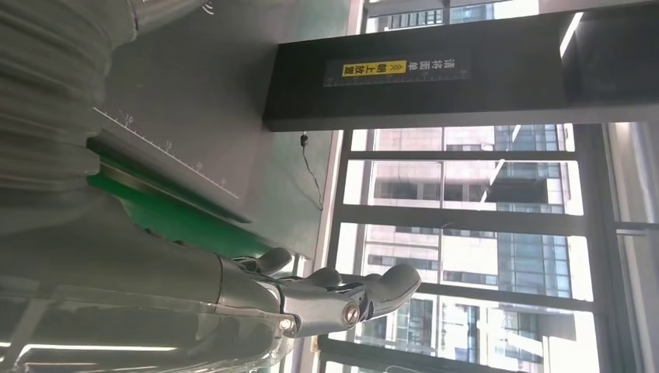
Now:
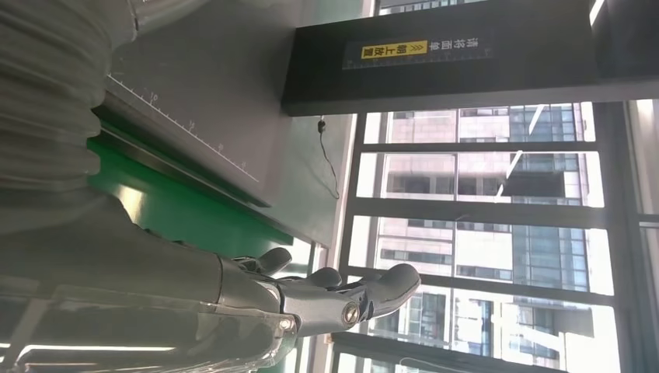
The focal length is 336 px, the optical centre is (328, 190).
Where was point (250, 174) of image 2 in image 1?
[230, 191]
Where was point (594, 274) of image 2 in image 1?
[576, 279]
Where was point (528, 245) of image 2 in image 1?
[512, 250]
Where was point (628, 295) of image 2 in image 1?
[606, 301]
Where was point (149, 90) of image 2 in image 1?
[124, 112]
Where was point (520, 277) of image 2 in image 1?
[505, 282]
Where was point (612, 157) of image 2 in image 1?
[591, 167]
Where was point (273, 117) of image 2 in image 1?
[253, 133]
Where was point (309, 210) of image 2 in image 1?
[293, 222]
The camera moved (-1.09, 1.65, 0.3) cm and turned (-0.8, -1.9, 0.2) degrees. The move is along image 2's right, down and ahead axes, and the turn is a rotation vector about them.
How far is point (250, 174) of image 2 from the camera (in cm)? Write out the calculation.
Same point in image 1: (230, 191)
Lens distortion: small
Without the rotation = (230, 191) rotated by (0.8, 1.9, -0.2) degrees = (242, 187)
Shift in y = 187 − 174 = 13 px
Pixels from centre = 187 − 190 = -3 px
Depth = (focal length × move down − pixels from centre × move ahead) / shift = (336 × 1.65 − (-3) × 0.3) / 13 = (554.4 − (-0.9)) / 13 = 555.3 / 13 = 42.7 cm
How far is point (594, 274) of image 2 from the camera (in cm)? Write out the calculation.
Same point in image 1: (576, 279)
Lens distortion: small
Without the rotation = (576, 279) rotated by (0.8, 1.9, -0.2) degrees = (593, 275)
Shift in x = 593 − 594 = -1 px, too small to triangulate
Estimated depth ≈ 255.8 cm
